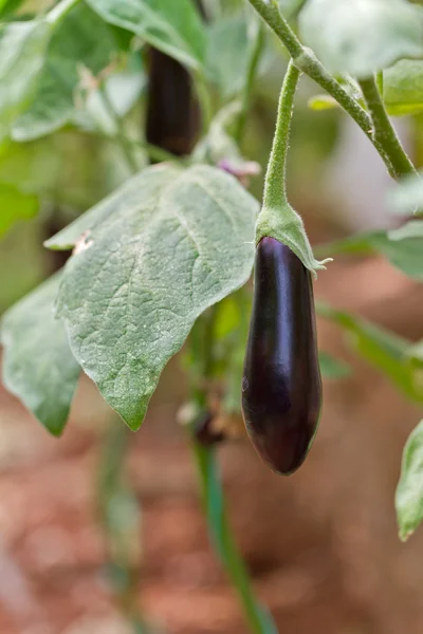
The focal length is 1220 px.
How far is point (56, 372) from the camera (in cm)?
84.9
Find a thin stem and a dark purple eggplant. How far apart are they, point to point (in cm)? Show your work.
Thin stem: at (280, 143), depth ≈ 66.1 cm
Dark purple eggplant: at (280, 359), depth ≈ 64.1 cm
Gap in the image plane ≈ 11.7 cm
Depth gap = 66.1 − 64.1 = 2.0 cm
Distance = √(gap in the image plane² + depth gap²) = √(11.7² + 2.0²) = 11.9 cm
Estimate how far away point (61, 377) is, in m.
0.844
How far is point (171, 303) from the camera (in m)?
0.688
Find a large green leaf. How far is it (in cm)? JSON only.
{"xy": [153, 275], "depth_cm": 71.4}
